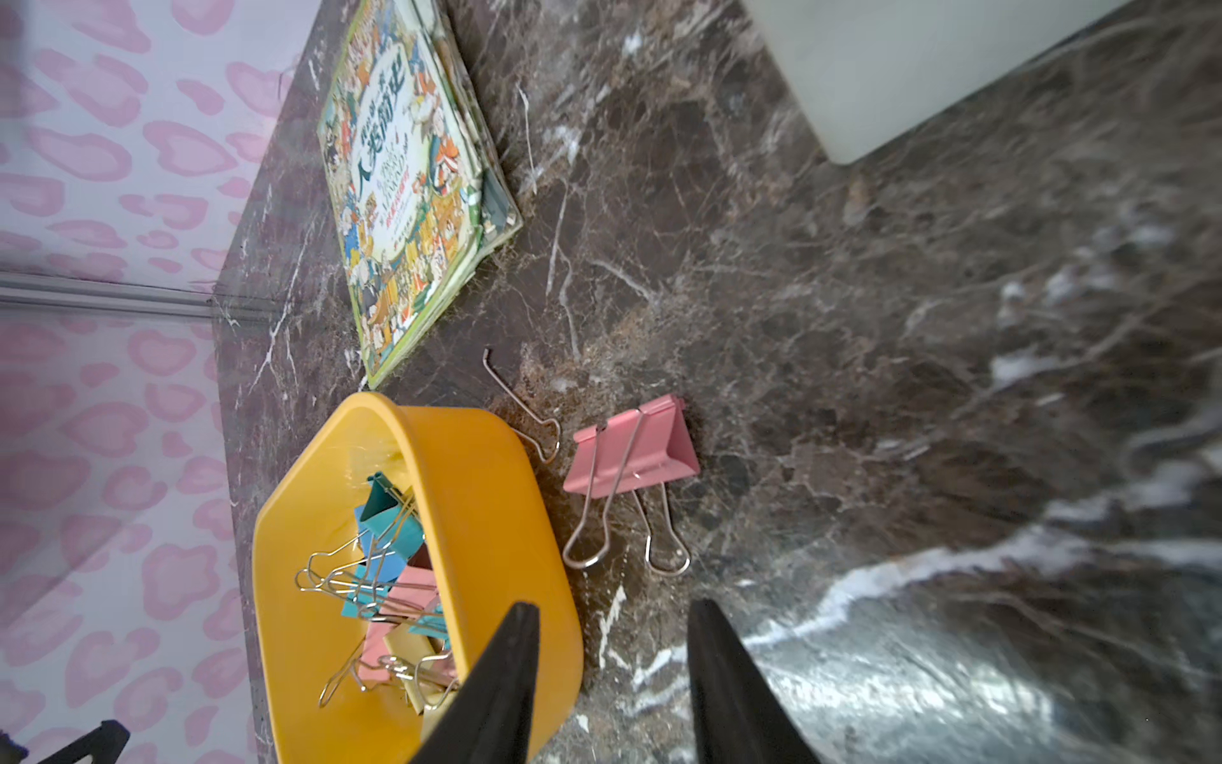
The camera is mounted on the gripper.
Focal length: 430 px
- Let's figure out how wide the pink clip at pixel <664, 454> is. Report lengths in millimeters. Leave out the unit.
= 28
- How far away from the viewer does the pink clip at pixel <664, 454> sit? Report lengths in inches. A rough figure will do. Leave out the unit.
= 6
